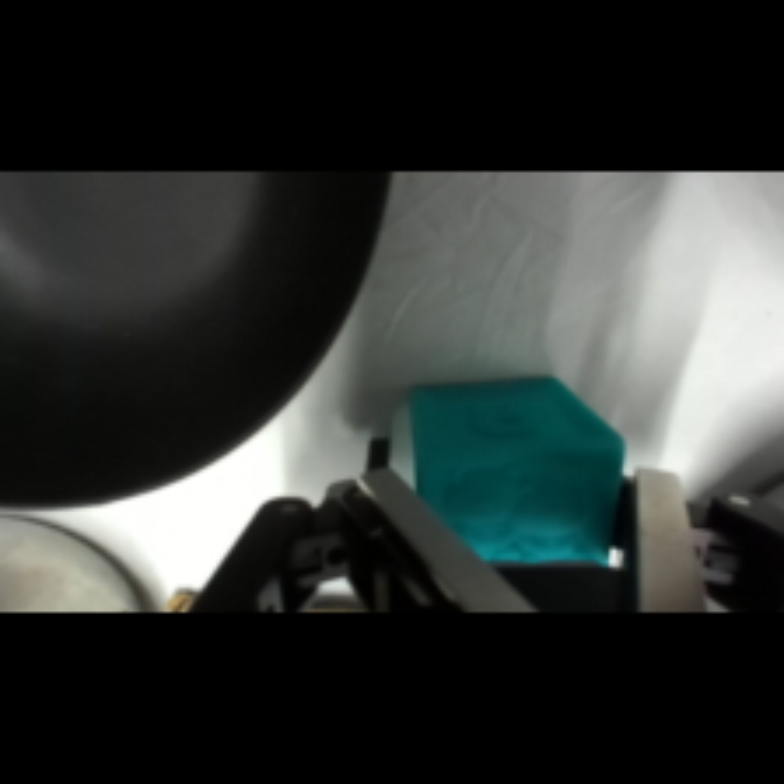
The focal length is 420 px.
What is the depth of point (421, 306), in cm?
14.6
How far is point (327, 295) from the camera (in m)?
0.093
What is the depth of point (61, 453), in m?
0.111
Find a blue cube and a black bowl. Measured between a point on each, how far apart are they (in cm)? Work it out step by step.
Blue cube: pixel (512, 470), depth ~ 10.9 cm
Black bowl: pixel (159, 316), depth ~ 14.2 cm
Difference across the image ~ 11.8 cm
Depth difference = 14.2 - 10.9 = 3.3 cm
Straight-line distance = sqrt(difference across the image**2 + depth difference**2) = sqrt(11.8**2 + 3.3**2) = 12.3 cm
